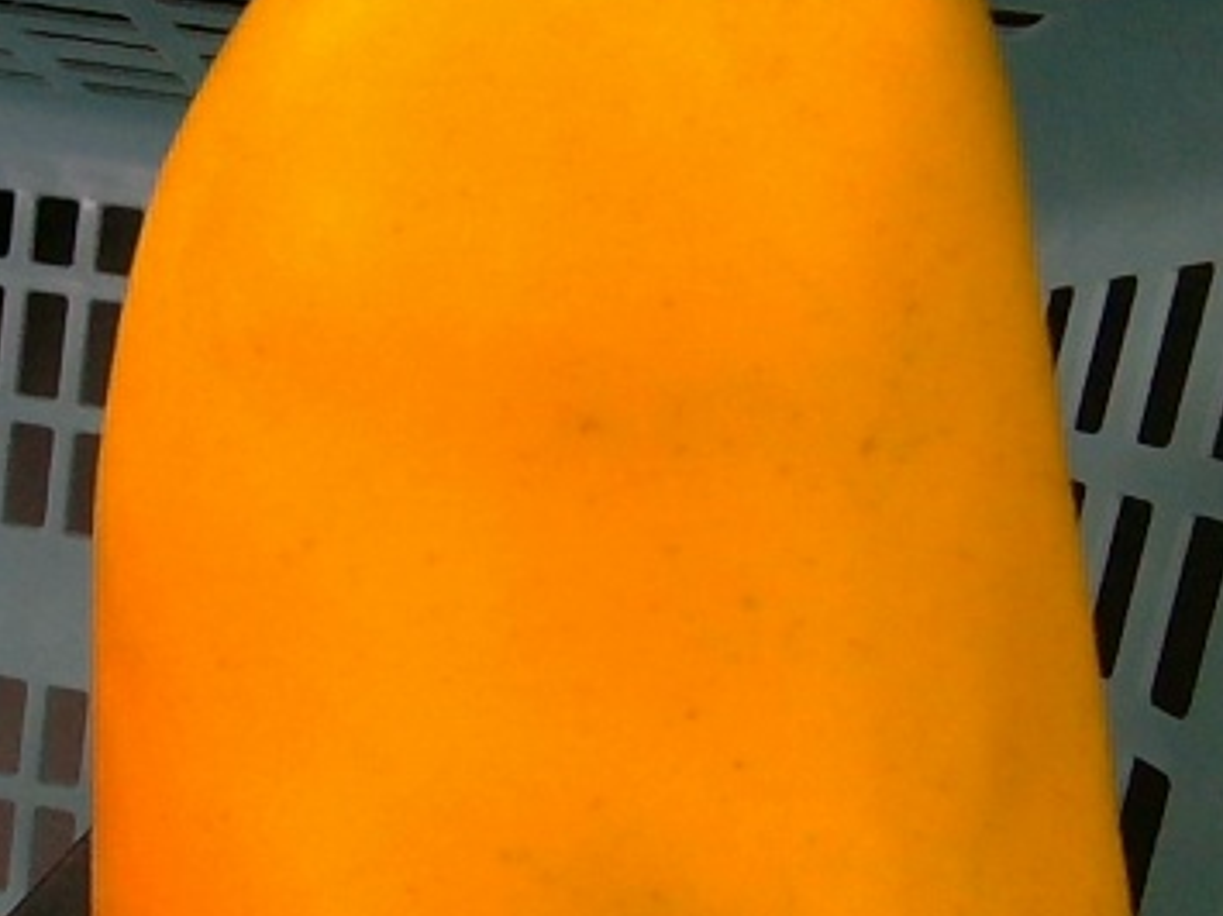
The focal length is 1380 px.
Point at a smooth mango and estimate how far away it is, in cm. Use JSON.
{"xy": [608, 893], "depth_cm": 6.2}
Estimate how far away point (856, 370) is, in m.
0.063
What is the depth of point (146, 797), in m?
0.069
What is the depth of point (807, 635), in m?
0.063
